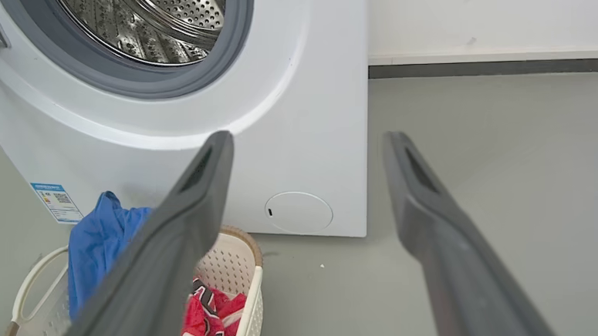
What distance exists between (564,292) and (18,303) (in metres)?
0.771

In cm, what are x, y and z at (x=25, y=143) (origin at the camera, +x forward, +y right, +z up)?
(62.3, -45.2, 4.0)

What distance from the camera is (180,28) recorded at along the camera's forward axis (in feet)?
2.775

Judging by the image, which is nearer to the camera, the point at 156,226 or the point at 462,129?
the point at 156,226

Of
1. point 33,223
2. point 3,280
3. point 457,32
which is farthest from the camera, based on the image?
point 457,32

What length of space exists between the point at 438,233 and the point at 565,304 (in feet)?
2.178

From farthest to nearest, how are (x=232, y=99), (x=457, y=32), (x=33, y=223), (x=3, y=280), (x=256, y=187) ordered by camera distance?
(x=457, y=32) → (x=33, y=223) → (x=3, y=280) → (x=256, y=187) → (x=232, y=99)

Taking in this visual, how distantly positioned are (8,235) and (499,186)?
1.016 meters

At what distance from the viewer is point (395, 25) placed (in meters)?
0.990

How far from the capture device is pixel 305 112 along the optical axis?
19.85 inches

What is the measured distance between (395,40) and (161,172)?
0.724 meters

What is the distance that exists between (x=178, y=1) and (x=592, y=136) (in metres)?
0.975

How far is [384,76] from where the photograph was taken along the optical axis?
110.3cm

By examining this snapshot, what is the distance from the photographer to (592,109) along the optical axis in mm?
900

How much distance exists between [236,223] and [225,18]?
1.226 feet

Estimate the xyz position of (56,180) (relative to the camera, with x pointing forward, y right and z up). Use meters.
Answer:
(0.678, -0.428, -0.022)

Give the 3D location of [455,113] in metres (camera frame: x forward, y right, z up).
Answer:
(0.949, 0.392, 0.137)

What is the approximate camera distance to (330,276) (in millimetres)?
669

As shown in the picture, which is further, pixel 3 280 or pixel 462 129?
pixel 462 129

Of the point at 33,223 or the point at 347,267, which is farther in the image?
the point at 33,223

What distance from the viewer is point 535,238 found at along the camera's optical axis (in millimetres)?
676

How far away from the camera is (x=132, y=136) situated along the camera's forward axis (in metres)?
0.591

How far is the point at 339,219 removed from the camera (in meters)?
0.652
